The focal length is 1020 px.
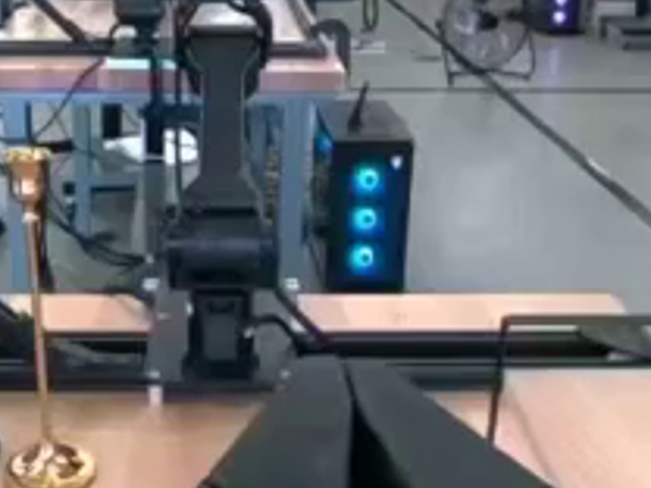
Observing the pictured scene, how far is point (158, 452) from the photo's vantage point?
75.7cm

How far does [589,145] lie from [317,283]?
6.731 ft

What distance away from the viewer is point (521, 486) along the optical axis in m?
0.076

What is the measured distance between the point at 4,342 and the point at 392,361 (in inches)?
12.83

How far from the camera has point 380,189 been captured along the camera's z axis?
289.5cm

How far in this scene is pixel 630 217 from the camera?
369.3cm

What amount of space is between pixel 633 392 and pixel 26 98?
65.16 inches

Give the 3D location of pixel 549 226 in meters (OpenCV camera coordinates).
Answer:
(0.767, -0.061, 3.574)

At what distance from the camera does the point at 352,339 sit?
89.7cm

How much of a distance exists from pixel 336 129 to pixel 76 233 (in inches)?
30.69

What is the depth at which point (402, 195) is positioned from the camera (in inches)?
115.07

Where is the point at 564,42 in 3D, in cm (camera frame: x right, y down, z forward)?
(129.8, -110.5, 563.0)

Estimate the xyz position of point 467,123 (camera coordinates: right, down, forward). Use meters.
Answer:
(0.649, -0.559, 4.742)

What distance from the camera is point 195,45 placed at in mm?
794

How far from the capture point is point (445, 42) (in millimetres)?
5134

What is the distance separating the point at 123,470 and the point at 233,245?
0.632 ft

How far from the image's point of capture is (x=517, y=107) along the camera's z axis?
5.022 meters

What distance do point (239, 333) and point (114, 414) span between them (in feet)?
0.397
